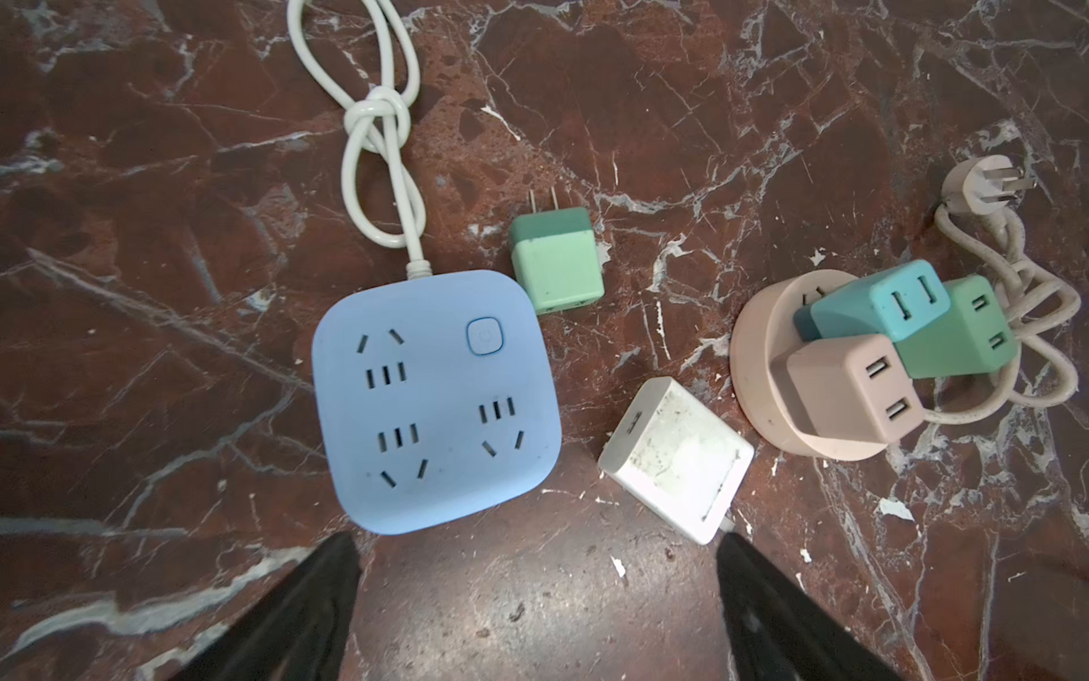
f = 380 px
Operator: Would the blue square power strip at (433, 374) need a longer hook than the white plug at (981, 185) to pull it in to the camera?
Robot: no
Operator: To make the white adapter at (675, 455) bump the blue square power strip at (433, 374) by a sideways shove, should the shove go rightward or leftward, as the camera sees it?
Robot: leftward
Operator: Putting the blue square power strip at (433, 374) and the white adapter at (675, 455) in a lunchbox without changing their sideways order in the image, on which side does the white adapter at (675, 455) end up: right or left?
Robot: right
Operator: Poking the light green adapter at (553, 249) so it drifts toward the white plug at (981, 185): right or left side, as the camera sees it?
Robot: left
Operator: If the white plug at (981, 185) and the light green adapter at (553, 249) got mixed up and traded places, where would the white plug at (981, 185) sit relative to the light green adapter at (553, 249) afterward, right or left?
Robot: left
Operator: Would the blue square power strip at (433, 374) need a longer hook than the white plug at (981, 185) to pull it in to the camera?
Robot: no
